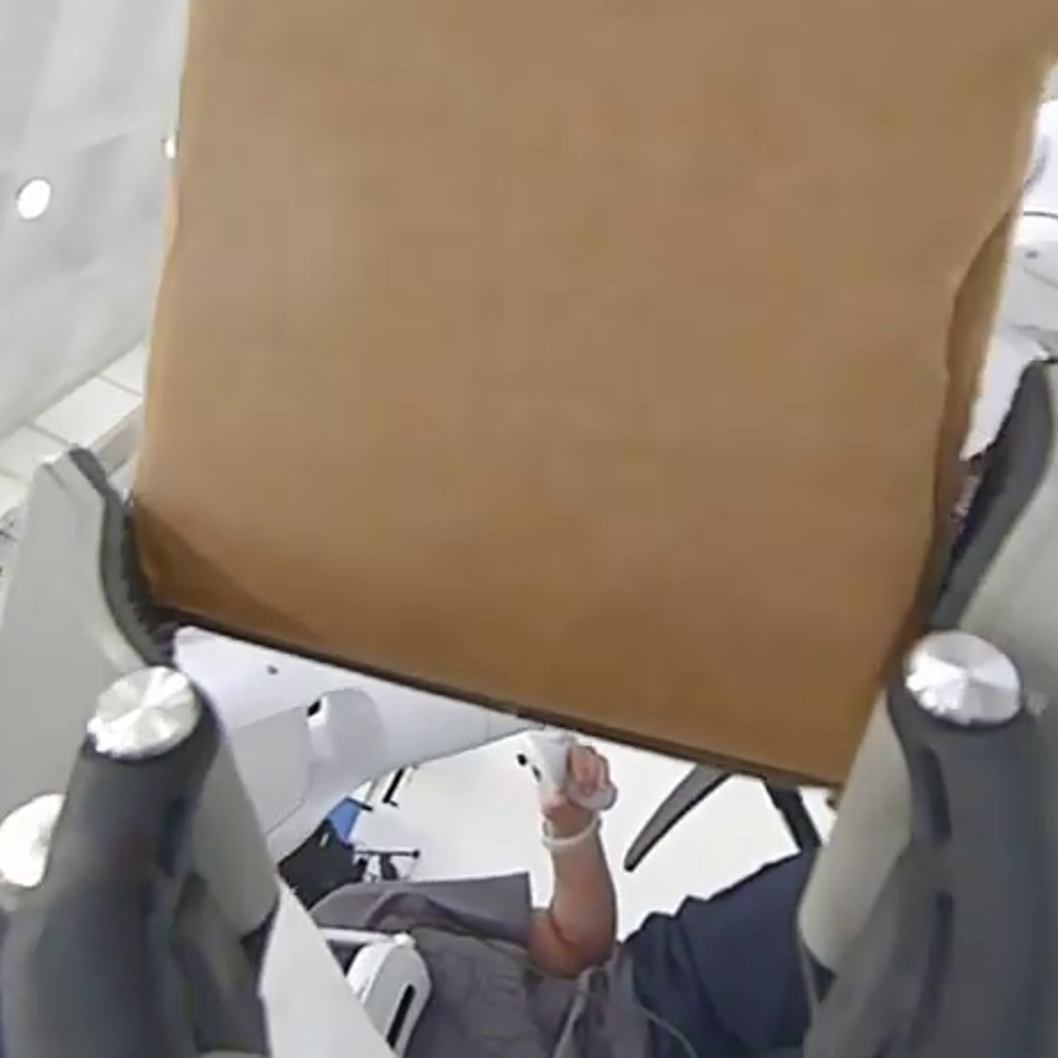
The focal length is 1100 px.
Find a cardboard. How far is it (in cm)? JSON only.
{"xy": [593, 189], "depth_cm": 10.7}
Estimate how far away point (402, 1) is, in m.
0.109
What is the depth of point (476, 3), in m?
0.109
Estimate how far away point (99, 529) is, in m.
0.109
